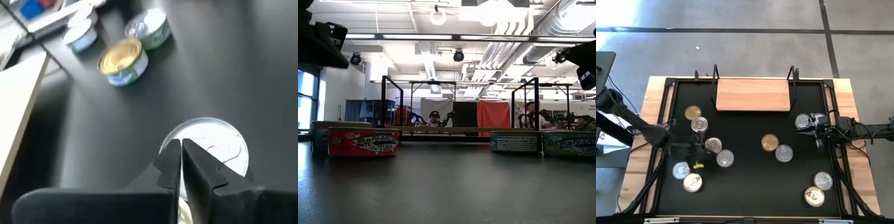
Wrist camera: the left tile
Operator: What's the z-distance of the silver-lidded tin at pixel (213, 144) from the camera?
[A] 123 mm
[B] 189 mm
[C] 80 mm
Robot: B
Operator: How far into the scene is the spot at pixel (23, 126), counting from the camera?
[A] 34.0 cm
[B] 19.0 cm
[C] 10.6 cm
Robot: A
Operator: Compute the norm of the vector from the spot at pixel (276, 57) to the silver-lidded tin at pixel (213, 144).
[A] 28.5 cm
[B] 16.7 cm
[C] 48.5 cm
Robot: B
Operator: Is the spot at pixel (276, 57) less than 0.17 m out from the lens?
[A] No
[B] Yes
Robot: A
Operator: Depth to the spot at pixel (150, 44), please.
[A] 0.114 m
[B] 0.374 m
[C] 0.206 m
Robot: B
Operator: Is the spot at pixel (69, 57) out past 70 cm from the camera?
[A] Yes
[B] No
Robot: B
